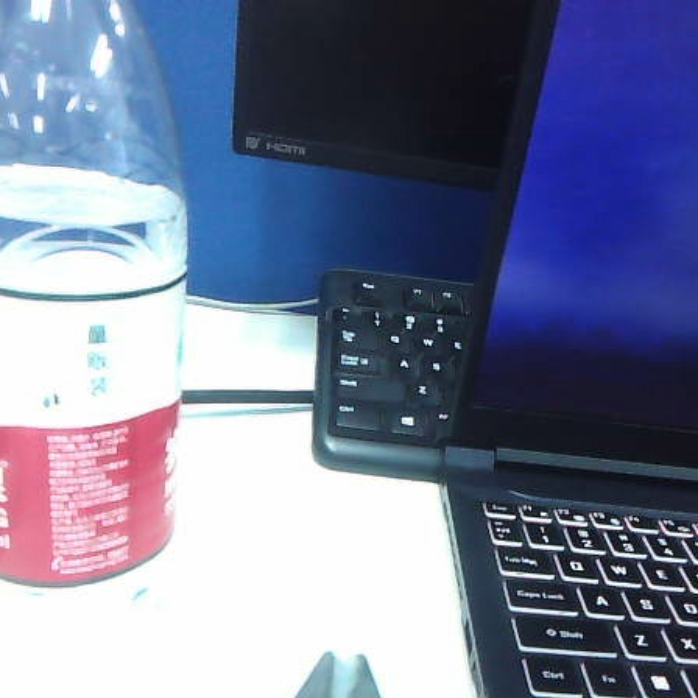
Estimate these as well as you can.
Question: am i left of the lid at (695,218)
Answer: yes

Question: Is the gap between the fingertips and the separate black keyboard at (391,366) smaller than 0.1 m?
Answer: no

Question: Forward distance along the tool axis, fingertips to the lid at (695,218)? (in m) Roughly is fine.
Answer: 0.22 m

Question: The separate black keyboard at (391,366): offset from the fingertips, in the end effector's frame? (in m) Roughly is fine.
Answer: 0.01 m to the left, then 0.11 m down, then 0.29 m forward

